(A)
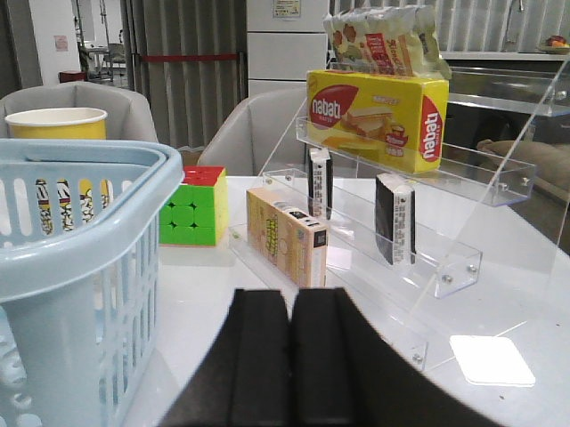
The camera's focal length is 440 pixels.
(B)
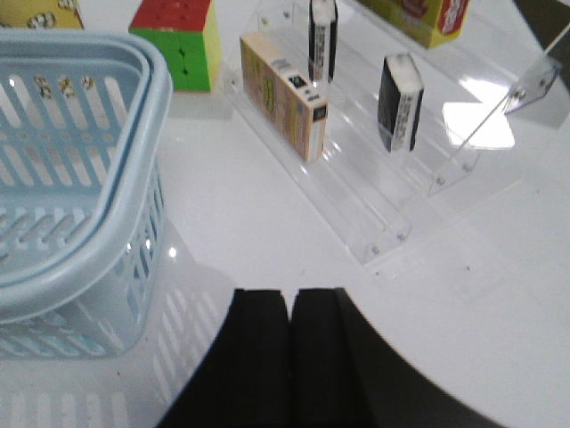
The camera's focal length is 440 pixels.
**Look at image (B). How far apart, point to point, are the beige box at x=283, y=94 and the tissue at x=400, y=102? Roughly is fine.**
It's about 15 cm.

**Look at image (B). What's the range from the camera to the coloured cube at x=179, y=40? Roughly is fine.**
52 cm.

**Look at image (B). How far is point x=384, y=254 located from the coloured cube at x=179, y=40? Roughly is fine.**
About 34 cm, straight-line.

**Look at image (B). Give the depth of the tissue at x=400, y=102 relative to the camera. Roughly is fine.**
I'd say 37 cm.

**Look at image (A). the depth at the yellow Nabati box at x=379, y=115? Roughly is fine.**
It's about 46 cm away.

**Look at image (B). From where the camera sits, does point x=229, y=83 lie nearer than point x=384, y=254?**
No

